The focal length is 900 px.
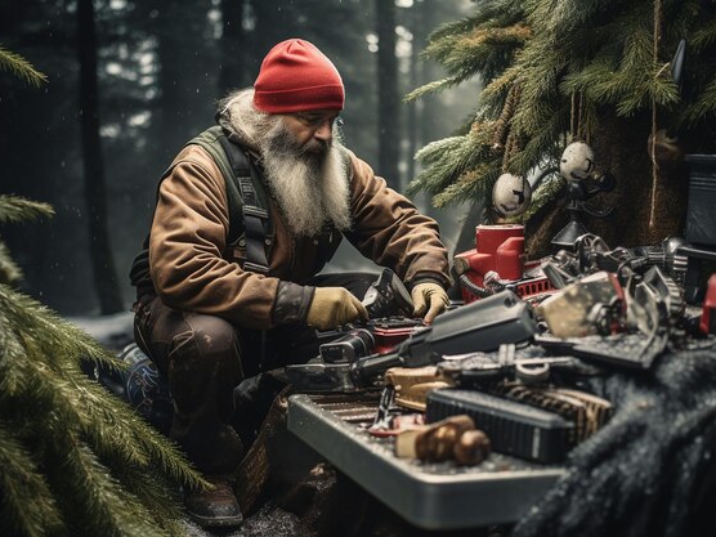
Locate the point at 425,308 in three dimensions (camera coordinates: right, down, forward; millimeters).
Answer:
(284, 168, 3776)

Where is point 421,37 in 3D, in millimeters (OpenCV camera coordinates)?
(1126, -4071, 15870)

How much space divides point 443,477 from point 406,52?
16.5 metres

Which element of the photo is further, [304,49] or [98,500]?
[304,49]

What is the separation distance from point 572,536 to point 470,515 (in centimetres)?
23

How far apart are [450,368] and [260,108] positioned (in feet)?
6.10

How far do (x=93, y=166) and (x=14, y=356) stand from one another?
6634 mm

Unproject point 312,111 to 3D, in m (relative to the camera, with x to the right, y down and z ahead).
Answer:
(-0.20, -0.69, 3.92)

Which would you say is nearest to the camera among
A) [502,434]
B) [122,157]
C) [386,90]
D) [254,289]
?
[502,434]

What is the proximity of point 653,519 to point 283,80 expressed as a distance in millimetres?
2519

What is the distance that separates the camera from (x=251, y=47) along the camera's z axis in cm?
887

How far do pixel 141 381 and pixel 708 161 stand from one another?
259 centimetres

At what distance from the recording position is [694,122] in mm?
3929

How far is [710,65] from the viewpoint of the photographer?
12.4 feet

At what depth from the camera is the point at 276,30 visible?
8923 mm

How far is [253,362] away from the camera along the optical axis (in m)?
4.05

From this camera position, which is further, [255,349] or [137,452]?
[255,349]

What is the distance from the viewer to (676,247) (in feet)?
11.4

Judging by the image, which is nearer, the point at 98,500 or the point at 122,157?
the point at 98,500

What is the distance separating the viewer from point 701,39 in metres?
3.68

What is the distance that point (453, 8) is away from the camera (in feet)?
57.8

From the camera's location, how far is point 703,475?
2.08 m

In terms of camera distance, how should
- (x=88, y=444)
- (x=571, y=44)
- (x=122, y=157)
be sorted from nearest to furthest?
(x=88, y=444), (x=571, y=44), (x=122, y=157)
